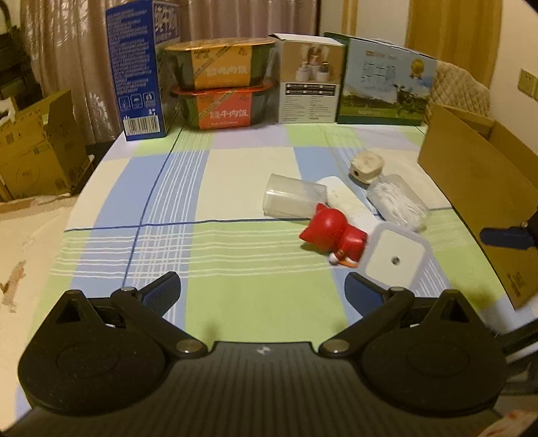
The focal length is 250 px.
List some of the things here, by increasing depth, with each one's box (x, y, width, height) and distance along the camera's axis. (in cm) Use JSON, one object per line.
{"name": "red figurine", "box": [299, 203, 69, 65], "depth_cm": 24.8}
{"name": "clear plastic cup", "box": [263, 173, 64, 45], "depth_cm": 29.0}
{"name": "blue carton", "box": [106, 0, 74, 141], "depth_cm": 30.0}
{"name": "packaged instant meal", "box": [165, 38, 110, 52], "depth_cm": 37.0}
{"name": "white brown product box", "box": [271, 33, 74, 90], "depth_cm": 42.5}
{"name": "packaged instant meal", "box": [172, 80, 102, 49], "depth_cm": 44.0}
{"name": "green milk carton box", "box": [324, 32, 112, 93], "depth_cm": 45.5}

